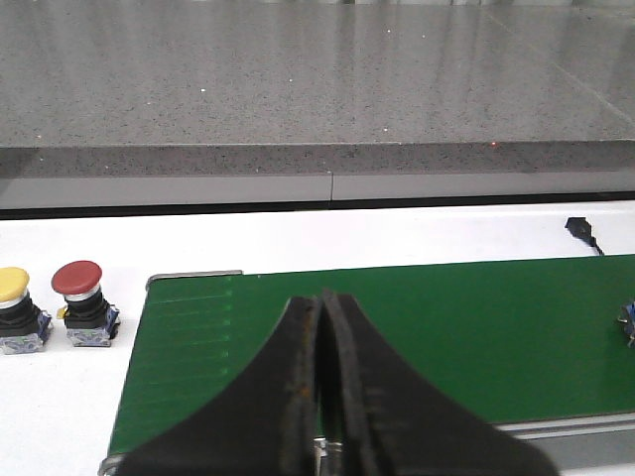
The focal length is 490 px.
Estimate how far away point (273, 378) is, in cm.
7.7
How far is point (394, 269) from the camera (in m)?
0.422
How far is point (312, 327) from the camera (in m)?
0.098
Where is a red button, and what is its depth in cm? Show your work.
Position in the image: (80, 288)
Endpoints: (53, 277), (100, 277)
Size in pixels = 100 − 53 = 47 px
Real size ≈ 3.7 cm
Depth = focal length × real size / size in pixels = 490 × 3.7 / 47 = 38.6 cm
